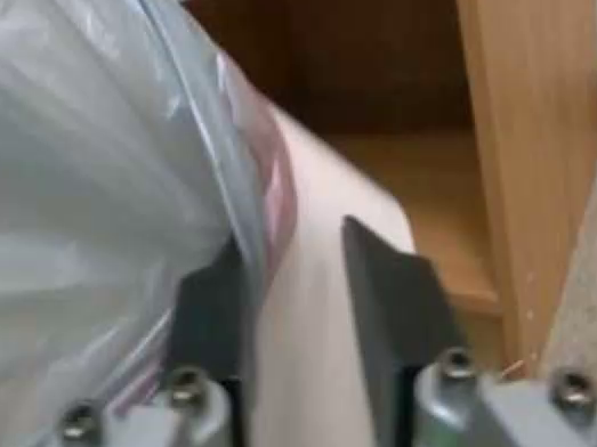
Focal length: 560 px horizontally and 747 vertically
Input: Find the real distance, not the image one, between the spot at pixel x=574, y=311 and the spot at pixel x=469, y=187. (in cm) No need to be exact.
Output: 12cm
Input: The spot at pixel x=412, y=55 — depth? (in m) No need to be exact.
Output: 0.73m
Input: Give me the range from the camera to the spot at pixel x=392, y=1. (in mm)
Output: 717mm
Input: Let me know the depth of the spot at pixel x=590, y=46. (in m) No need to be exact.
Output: 0.60m
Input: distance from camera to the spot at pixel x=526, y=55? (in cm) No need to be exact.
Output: 43cm
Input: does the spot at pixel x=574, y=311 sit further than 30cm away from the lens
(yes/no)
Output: yes
